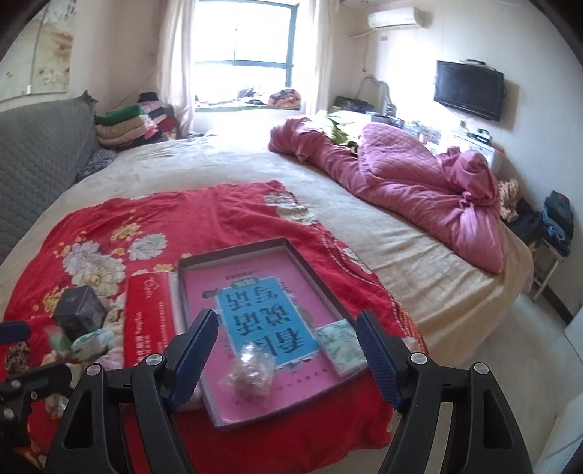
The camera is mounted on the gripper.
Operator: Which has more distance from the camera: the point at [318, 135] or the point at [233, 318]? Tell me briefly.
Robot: The farther one is the point at [318, 135].
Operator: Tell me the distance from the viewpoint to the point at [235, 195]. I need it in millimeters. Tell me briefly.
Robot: It's 703 mm away.
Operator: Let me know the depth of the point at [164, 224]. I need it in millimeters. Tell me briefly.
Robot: Looks like 555 mm.
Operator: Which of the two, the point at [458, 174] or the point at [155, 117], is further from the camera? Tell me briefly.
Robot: the point at [155, 117]
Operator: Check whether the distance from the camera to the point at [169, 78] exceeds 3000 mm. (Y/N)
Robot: N
